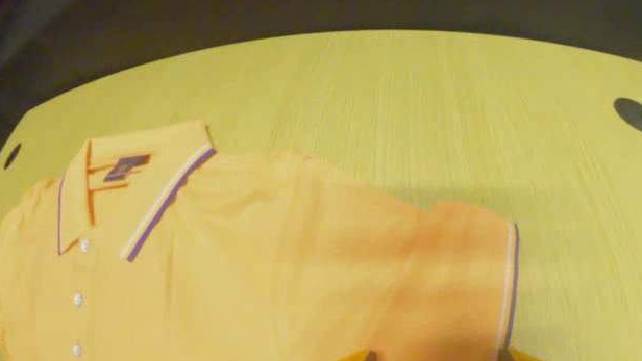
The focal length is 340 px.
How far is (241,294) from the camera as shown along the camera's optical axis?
173mm

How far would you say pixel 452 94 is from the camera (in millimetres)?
264

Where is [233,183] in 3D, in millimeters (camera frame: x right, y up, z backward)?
(-61, -1, -229)

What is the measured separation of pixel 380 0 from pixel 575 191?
1.023 feet

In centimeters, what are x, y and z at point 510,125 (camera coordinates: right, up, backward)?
(14.3, 5.3, -22.8)

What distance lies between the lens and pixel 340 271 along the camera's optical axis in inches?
6.75

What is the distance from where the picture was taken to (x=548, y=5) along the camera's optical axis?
0.275m

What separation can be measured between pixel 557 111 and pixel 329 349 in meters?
0.273

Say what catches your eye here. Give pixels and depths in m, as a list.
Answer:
- orange shirt (228, 287): 0.176 m
- wooden table (437, 101): 0.260 m

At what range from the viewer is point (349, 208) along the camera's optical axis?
198 mm

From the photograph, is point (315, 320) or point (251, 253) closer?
point (315, 320)

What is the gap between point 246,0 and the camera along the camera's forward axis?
0.348 m

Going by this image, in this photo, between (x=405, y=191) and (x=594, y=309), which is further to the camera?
(x=405, y=191)

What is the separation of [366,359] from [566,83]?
0.331m

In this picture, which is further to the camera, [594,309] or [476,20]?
[476,20]

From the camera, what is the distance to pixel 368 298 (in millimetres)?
159

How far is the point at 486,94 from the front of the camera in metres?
0.258

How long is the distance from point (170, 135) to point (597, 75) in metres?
0.445
